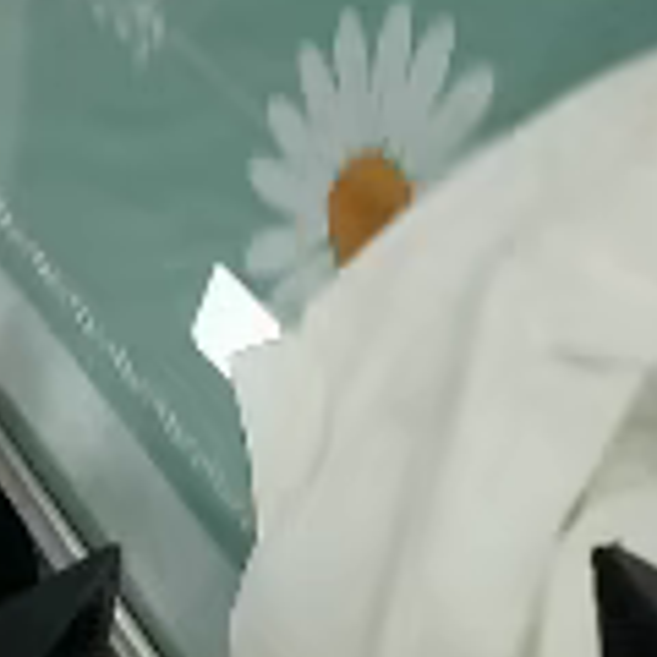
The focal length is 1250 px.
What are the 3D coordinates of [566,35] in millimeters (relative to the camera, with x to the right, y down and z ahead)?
(65, -80, 344)

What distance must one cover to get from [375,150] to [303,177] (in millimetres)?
34

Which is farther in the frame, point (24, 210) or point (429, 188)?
point (24, 210)

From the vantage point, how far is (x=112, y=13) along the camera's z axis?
498 mm

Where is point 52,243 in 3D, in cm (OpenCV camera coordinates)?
(-11.9, -3.6, 54.0)

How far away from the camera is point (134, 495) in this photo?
0.506 meters

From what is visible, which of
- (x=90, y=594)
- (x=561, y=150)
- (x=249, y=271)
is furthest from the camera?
(x=249, y=271)

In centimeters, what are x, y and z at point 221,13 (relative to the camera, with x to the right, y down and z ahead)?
(-3.8, -11.2, 44.8)

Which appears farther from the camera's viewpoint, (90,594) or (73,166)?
(73,166)

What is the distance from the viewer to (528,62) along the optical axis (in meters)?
0.353

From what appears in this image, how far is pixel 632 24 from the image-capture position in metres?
0.329

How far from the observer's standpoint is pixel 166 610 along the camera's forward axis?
1.618ft

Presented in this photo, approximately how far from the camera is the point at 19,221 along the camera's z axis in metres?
0.560

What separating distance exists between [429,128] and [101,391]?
20.5 centimetres

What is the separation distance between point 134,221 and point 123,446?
91 mm

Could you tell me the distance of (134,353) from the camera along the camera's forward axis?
501mm

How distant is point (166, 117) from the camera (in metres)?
0.475

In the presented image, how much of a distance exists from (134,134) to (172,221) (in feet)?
0.138

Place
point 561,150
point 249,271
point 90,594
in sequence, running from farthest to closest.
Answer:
point 249,271 → point 561,150 → point 90,594

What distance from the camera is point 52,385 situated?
547 millimetres

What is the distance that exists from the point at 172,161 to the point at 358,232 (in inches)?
4.08

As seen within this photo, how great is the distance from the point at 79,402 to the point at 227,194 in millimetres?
132
